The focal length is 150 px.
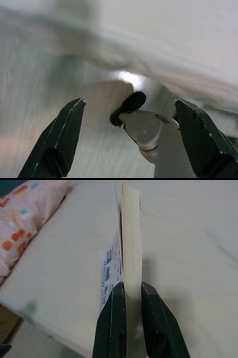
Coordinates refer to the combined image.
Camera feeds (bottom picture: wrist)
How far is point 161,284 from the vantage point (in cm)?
32.9

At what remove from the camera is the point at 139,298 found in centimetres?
9.8

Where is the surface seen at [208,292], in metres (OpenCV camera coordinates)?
(0.165, 0.046, 0.277)

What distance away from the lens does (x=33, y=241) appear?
0.652m

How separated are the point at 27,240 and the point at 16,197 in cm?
19.9

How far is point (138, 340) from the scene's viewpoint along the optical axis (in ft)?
0.307

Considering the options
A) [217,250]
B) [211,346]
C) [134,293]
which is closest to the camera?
[134,293]

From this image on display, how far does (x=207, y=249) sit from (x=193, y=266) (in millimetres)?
61

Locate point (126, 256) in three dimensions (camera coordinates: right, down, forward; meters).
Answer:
(0.005, -0.008, 0.105)

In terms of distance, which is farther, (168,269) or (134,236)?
(168,269)

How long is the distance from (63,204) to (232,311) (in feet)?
2.618

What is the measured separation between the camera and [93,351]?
0.200ft

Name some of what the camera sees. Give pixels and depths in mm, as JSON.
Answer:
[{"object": "page block", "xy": [132, 242], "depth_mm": 109}]

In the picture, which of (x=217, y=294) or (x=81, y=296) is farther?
(x=81, y=296)

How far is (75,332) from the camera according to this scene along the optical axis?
1.107 feet

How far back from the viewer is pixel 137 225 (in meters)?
0.115

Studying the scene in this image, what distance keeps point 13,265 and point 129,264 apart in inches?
26.30

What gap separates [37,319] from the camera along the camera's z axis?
0.397 metres
